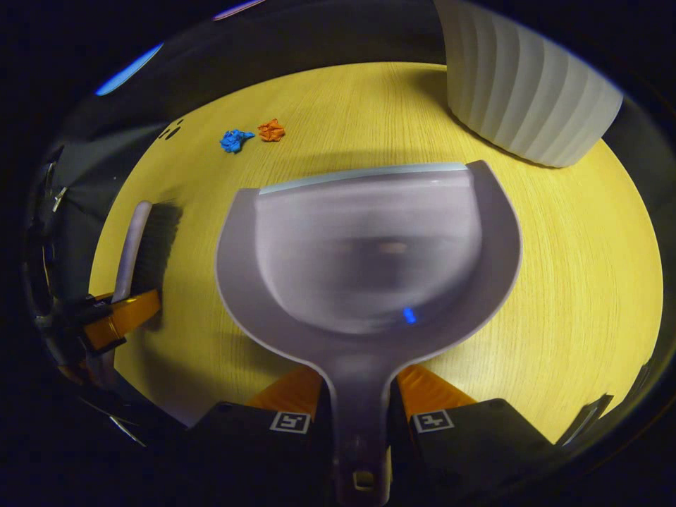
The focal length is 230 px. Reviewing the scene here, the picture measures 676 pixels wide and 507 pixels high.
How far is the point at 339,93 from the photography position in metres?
0.237

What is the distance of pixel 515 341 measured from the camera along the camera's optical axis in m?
0.108

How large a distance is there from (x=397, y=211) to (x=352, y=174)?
0.047 metres

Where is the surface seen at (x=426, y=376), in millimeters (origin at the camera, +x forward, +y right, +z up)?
(98, 47, -76)

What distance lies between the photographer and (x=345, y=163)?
18.7cm

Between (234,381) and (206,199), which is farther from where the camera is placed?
(206,199)

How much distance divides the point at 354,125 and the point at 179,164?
0.289m

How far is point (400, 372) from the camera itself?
105mm

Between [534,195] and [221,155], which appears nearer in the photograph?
[534,195]

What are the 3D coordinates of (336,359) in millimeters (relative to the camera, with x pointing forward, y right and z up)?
(114, -2, -68)

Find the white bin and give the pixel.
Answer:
(526, 99)

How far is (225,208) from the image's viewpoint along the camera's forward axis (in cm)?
20.5

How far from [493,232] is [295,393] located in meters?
0.160

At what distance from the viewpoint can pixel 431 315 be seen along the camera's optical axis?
5.20 inches

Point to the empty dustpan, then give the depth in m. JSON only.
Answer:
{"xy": [367, 247], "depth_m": 0.155}

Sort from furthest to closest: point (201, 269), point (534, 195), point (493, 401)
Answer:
point (201, 269) → point (534, 195) → point (493, 401)

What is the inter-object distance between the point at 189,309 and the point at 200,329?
1.02 inches

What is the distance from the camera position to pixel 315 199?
0.558ft

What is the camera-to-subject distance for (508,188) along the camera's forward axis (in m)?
0.145
